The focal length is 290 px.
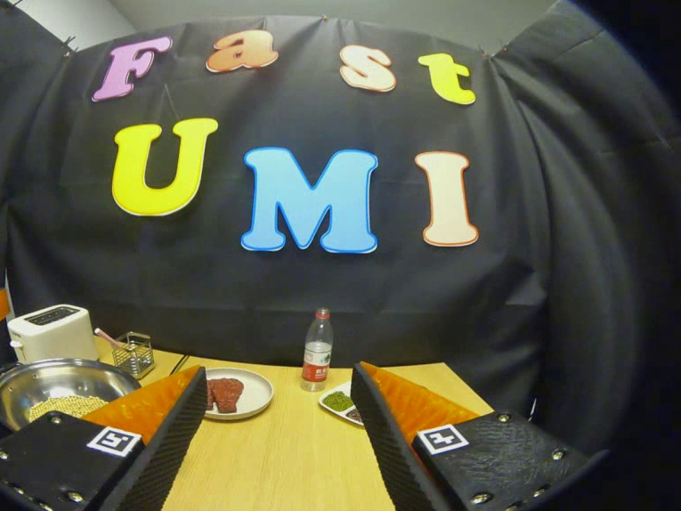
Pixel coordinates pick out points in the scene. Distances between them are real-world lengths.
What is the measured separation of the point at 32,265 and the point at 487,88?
1.69 m

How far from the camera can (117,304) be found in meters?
0.62

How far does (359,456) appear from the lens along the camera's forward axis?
1.228 feet

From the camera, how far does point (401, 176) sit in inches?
28.50

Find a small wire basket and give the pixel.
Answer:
(135, 354)

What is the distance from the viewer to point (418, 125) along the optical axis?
733mm

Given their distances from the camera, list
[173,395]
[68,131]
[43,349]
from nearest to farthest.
1. [173,395]
2. [43,349]
3. [68,131]

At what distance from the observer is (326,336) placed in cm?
59.4

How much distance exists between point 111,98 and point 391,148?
34.49 inches

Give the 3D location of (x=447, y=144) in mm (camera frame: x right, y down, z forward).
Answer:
(329, -356, 739)

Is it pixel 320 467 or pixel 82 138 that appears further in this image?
pixel 82 138

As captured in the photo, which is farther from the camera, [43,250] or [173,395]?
[43,250]

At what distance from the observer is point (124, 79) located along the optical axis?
561 mm

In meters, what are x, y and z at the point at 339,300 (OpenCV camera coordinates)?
(0.000, 0.128, 0.710)

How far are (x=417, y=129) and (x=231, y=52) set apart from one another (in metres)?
0.64

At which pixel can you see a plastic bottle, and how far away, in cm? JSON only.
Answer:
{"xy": [316, 352], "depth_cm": 58.7}

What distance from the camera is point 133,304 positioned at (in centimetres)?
63.5

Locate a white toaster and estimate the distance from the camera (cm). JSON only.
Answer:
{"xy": [52, 330], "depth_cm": 32.6}

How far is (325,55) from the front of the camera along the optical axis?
2.291ft

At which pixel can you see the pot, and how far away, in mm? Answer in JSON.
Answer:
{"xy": [60, 388], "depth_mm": 262}

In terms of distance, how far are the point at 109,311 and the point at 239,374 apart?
0.46 metres
